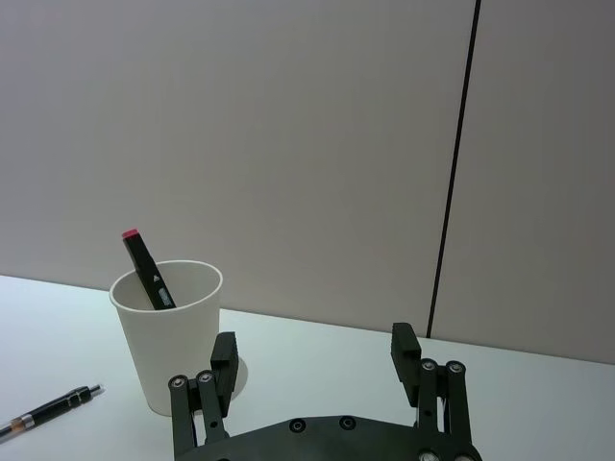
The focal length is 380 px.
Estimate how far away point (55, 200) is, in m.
0.492
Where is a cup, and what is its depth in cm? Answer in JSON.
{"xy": [169, 341], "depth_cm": 28.5}
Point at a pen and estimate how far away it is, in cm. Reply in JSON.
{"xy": [78, 396], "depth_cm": 33.5}
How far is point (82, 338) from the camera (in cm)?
42.4
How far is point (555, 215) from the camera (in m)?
0.353
